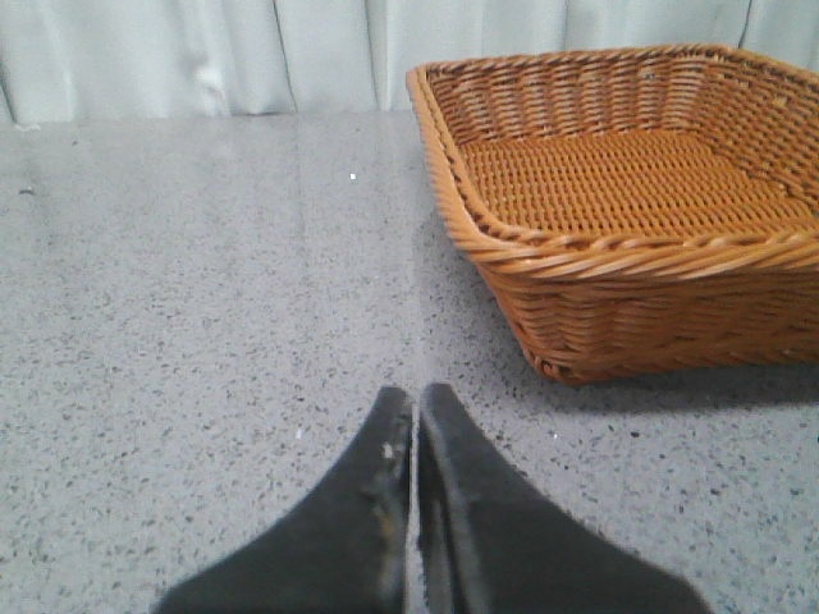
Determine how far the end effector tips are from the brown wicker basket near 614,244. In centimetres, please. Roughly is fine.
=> 10 cm.
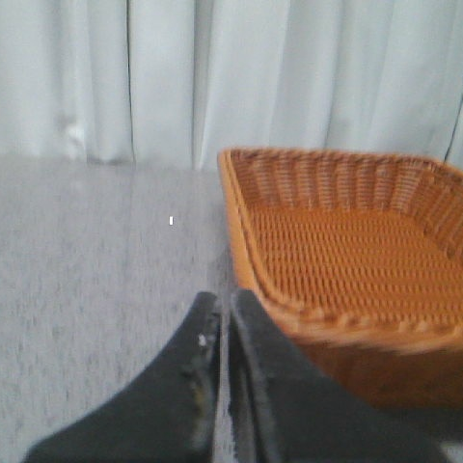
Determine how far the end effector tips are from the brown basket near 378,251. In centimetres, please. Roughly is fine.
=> 33 cm.
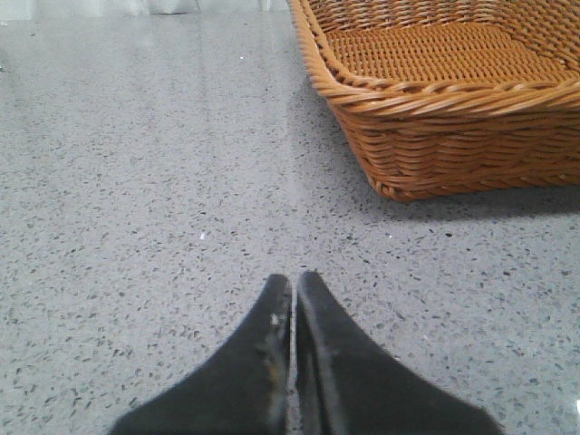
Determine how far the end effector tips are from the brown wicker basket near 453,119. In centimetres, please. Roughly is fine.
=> 11 cm.
